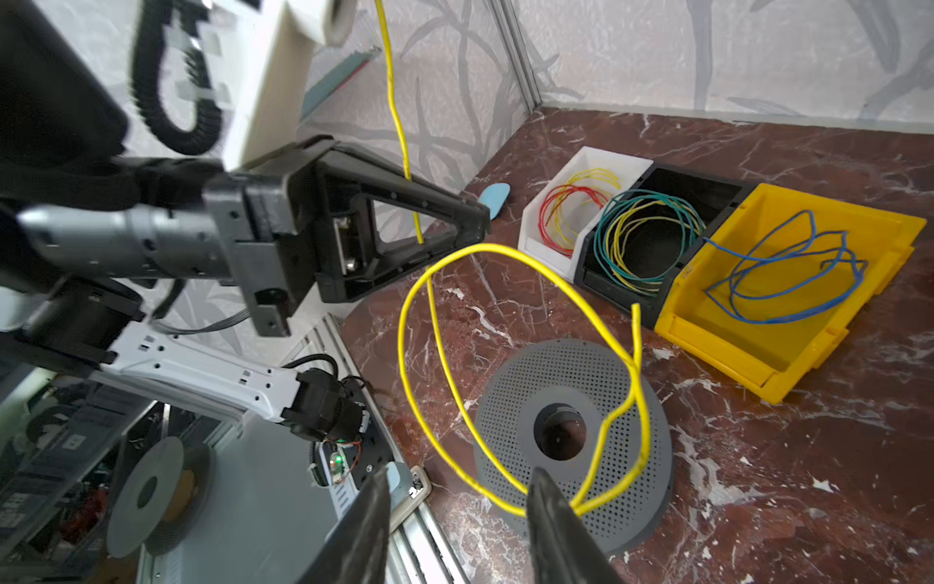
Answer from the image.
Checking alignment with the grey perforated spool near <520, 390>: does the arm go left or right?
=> Right
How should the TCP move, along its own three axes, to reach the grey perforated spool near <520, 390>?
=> Right 0.082 m; down 0.184 m; forward 0.238 m
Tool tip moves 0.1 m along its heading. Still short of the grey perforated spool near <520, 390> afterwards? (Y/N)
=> Y
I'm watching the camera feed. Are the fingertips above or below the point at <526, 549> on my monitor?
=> Above
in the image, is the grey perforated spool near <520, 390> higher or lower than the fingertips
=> Higher
